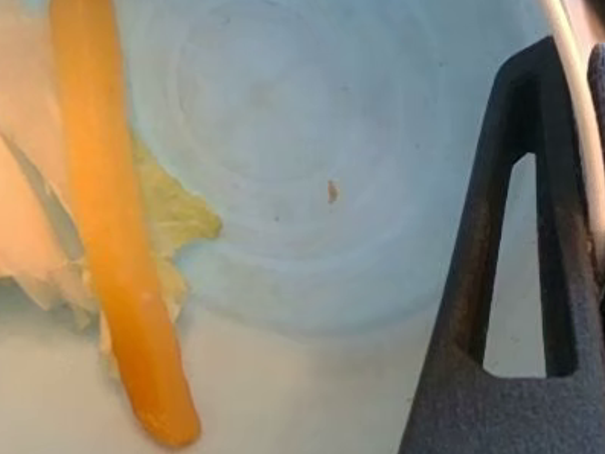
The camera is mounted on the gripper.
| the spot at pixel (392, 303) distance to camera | 17.3 centimetres |
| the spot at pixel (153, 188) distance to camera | 17.7 centimetres |
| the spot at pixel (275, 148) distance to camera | 17.1 centimetres |
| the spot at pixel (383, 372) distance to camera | 17.2 centimetres |
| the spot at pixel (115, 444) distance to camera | 17.8 centimetres |
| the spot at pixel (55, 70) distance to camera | 16.8 centimetres |
